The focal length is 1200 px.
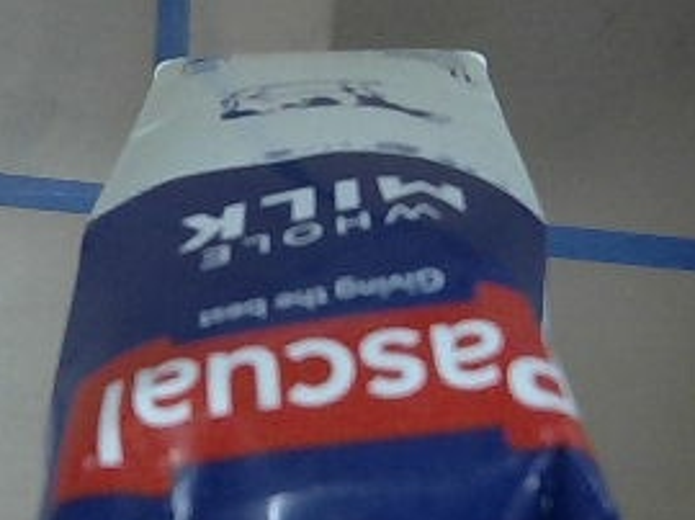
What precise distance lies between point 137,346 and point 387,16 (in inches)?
8.85

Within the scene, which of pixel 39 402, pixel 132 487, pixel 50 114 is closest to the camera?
pixel 132 487

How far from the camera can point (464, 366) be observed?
0.432 ft

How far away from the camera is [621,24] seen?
35.1cm

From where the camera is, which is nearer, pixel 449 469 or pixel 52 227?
pixel 449 469

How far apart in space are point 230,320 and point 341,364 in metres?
0.016

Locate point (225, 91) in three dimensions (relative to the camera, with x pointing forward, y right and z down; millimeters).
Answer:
(219, -22, -31)

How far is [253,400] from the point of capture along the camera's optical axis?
12.9cm

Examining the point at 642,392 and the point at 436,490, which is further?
the point at 642,392

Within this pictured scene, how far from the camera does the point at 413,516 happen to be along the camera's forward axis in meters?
0.123

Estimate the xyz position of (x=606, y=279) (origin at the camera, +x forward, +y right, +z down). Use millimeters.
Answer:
(370, 77, 6)

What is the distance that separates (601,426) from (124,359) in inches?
10.60

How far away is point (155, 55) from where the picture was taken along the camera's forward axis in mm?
346

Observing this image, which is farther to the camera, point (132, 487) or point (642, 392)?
point (642, 392)

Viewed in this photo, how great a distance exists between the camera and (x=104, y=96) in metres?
0.347

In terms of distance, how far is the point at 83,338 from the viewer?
150 millimetres

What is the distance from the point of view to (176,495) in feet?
0.404

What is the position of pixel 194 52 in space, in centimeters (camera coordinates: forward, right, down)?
(34.6, -4.4, -6.0)

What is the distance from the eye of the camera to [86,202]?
1.165 feet

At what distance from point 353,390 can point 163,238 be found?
45mm

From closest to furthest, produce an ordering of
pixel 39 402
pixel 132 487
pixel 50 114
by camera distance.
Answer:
pixel 132 487 → pixel 50 114 → pixel 39 402

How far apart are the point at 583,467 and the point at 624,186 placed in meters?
0.249

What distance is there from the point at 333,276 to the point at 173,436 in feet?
0.096
